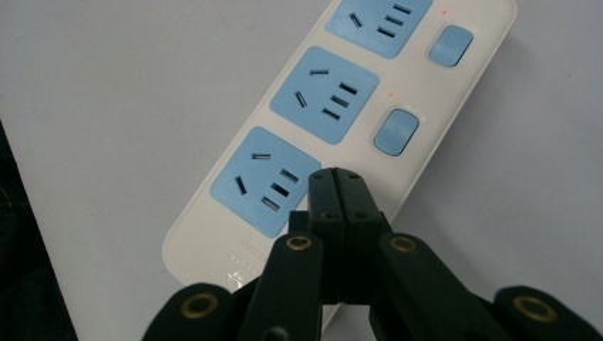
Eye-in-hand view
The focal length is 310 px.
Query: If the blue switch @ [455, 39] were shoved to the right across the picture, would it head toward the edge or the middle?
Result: The edge.
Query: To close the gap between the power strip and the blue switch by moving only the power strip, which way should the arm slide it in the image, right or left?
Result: Right.
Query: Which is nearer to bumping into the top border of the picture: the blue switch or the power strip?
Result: The blue switch.
